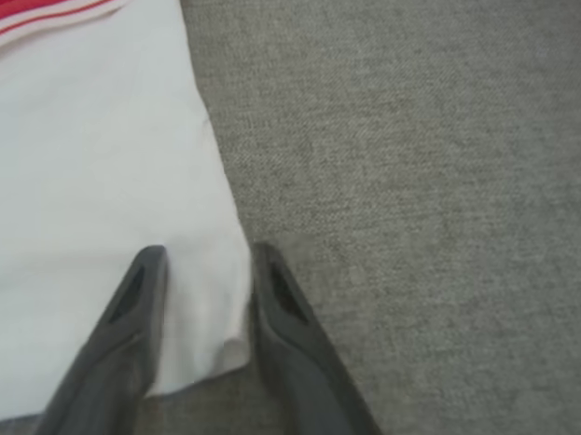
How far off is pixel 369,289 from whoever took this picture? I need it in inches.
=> 3.7 inches.
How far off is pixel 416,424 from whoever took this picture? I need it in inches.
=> 3.2 inches.
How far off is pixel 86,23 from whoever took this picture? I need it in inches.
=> 5.6 inches.
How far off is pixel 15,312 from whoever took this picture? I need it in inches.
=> 3.8 inches.
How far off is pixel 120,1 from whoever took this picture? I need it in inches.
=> 5.6 inches.
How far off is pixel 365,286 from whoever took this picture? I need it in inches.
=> 3.7 inches.
